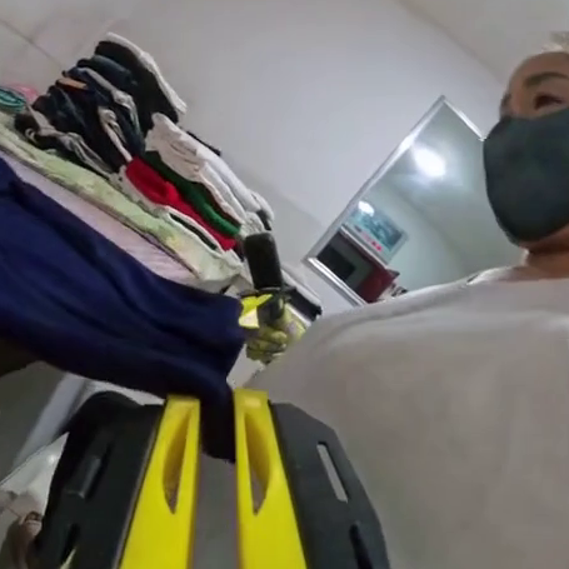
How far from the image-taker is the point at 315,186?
241.8 cm

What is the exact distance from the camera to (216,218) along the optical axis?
1.165 m

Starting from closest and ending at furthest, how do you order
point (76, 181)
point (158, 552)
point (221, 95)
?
point (158, 552) → point (76, 181) → point (221, 95)

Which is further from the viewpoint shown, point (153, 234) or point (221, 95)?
point (221, 95)

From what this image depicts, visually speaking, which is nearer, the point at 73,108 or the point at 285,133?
the point at 73,108

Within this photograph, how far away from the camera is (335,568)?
0.056m

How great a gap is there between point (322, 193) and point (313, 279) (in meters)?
0.589

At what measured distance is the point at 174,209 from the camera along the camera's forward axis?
1011mm

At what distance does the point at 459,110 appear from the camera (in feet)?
7.715

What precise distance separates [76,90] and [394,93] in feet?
6.806

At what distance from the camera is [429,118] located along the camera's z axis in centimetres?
241.5

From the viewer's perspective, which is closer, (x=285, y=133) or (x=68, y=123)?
(x=68, y=123)

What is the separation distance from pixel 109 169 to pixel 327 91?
1.718m

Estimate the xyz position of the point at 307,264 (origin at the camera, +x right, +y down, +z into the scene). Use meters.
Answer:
(0.154, -0.139, 2.457)

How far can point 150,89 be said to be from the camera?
1187mm

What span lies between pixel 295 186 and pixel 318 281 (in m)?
0.657

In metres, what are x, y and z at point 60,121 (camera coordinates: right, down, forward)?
(-0.704, -0.600, 1.005)

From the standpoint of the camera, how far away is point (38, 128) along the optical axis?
970 millimetres

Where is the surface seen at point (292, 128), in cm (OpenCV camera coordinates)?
(7.3, -107.0, 236.8)

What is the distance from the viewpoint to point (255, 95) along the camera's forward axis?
233.4cm

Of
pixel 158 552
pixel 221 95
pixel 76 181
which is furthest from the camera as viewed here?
pixel 221 95

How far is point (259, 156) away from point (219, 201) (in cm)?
138.6

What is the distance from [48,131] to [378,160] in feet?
6.634
